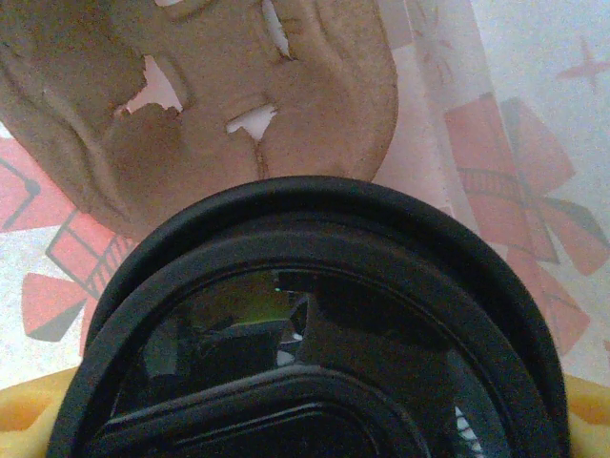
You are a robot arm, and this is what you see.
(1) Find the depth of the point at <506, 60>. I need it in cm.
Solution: Relative to the camera, the point at <506, 60> sits at a depth of 13.8 centimeters.
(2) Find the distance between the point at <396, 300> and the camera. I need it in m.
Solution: Looking through the camera, the point at <396, 300> is about 0.056 meters away.
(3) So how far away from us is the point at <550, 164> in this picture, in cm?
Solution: Relative to the camera, the point at <550, 164> sits at a depth of 15.3 centimeters.
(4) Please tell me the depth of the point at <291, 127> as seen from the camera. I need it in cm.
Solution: Seen from the camera, the point at <291, 127> lies at a depth of 14.4 centimeters.
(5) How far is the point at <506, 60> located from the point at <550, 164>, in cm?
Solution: The straight-line distance between the point at <506, 60> and the point at <550, 164> is 4.7 centimeters.
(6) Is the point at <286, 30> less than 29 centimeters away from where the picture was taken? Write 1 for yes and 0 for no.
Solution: 1
